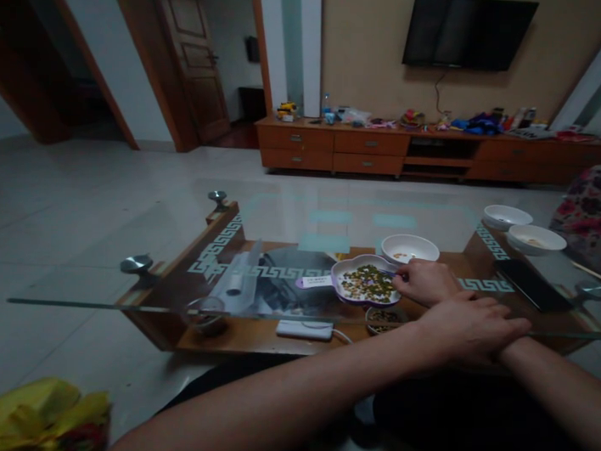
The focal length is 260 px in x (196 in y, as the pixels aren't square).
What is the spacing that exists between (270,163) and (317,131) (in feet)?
1.507

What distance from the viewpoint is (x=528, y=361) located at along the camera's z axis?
26.2 centimetres

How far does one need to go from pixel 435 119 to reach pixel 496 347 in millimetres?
2147

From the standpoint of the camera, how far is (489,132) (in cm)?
165.9

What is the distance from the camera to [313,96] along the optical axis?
191.8cm

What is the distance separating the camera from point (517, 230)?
23.74 inches

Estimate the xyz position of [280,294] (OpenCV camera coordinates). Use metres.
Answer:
(-0.054, 0.276, 0.826)

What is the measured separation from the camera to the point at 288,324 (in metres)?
0.773

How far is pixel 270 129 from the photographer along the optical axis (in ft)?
6.026

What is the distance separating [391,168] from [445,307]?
1.781m

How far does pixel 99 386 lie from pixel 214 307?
42.7 cm

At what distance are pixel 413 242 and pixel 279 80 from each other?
2.004 meters

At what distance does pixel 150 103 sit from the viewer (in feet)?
7.587

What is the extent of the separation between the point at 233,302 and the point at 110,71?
2541 millimetres

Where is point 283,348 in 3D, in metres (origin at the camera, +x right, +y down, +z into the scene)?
(-0.039, 0.430, 0.728)

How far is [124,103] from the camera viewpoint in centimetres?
236.3

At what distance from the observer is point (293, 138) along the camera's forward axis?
1819mm

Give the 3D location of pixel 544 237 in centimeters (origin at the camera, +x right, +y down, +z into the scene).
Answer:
(60.8, 4.0, 56.9)
